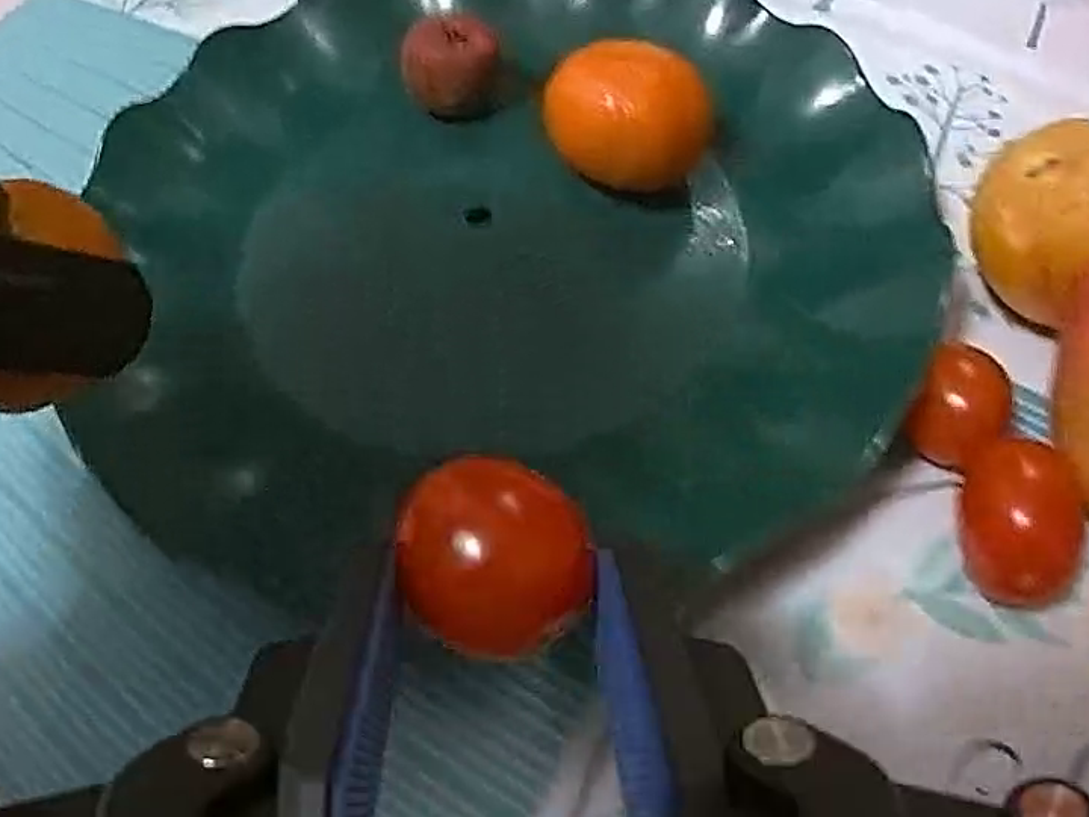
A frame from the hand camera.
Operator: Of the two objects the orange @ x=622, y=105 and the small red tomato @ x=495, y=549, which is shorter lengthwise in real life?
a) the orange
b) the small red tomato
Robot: b)
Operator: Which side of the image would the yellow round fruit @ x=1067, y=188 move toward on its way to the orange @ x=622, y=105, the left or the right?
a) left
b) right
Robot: a)
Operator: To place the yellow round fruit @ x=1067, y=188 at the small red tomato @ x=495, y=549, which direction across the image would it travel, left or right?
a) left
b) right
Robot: a)
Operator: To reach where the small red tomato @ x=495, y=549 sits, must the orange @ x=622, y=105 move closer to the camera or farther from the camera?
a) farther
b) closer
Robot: b)
